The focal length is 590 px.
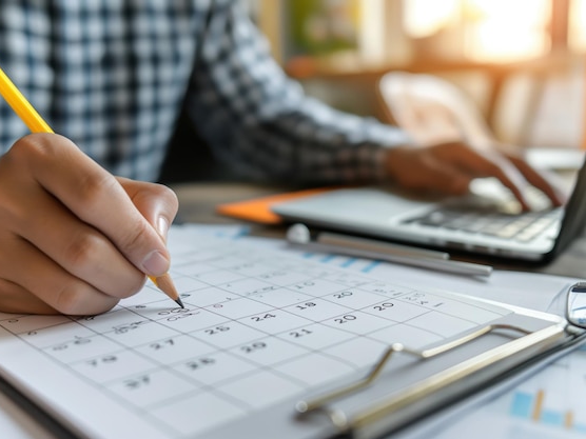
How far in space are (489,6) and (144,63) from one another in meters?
1.95

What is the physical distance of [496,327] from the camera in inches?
11.9

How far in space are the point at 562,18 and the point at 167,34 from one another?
1.94m

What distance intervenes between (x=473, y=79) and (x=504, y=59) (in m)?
0.20

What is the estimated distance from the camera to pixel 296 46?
93.0 inches

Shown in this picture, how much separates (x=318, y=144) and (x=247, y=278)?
52cm

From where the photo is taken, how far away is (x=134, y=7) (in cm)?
90

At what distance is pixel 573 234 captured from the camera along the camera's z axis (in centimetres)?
54

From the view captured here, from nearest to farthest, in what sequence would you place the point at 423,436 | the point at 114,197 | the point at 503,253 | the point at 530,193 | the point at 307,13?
the point at 423,436, the point at 114,197, the point at 503,253, the point at 530,193, the point at 307,13

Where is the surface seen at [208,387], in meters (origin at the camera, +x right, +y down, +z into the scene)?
(-0.03, 0.07, 0.24)

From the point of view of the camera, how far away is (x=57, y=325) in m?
0.32

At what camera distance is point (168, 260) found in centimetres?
33

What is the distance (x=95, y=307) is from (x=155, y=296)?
0.15 ft

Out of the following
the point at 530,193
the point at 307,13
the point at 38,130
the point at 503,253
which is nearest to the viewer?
the point at 38,130

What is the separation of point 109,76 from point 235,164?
0.28m

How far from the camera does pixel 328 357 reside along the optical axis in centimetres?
27

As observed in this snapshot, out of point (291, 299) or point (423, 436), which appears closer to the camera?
point (423, 436)

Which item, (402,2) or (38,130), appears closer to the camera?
(38,130)

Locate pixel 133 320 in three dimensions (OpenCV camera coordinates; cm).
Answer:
(-9, 6, 32)

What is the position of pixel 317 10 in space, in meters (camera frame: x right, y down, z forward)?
(0.10, -0.82, 2.30)

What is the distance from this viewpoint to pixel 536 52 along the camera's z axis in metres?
2.36

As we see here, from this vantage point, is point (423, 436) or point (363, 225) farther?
point (363, 225)

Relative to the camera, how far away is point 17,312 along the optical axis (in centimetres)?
34
